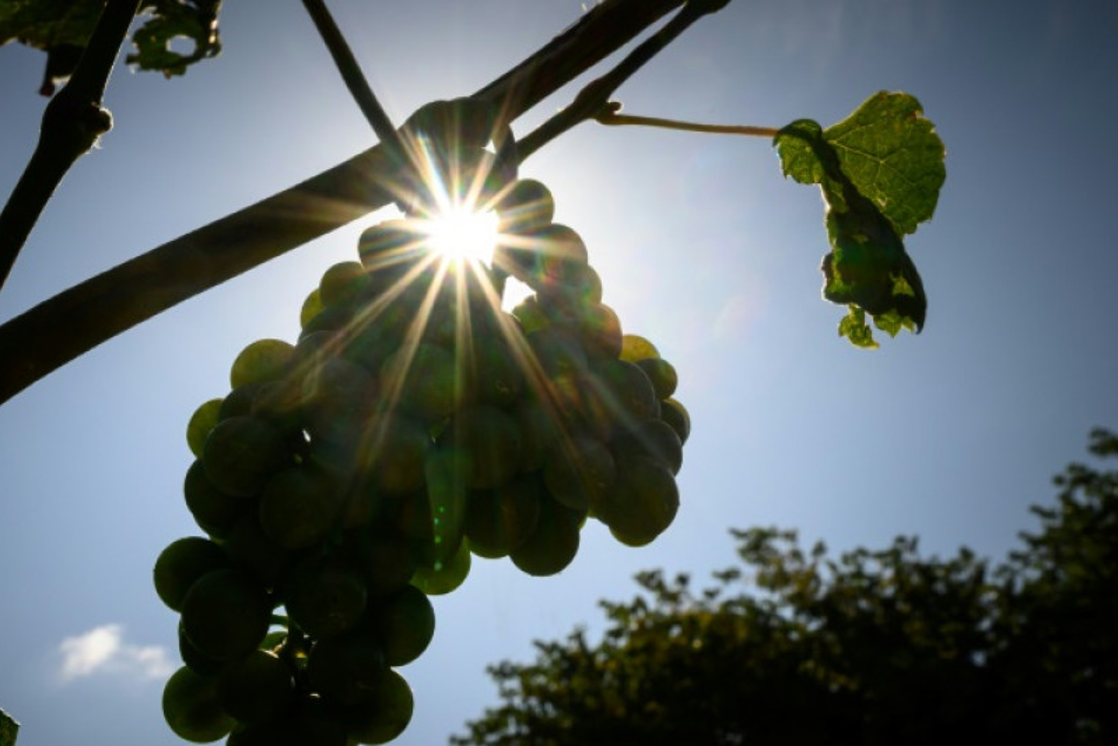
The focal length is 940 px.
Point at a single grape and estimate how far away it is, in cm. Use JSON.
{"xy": [225, 615], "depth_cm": 14.7}
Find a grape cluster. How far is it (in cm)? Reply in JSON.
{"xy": [403, 470], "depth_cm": 14.8}
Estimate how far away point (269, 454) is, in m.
0.152
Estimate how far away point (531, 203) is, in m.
0.164
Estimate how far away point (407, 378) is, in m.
0.152
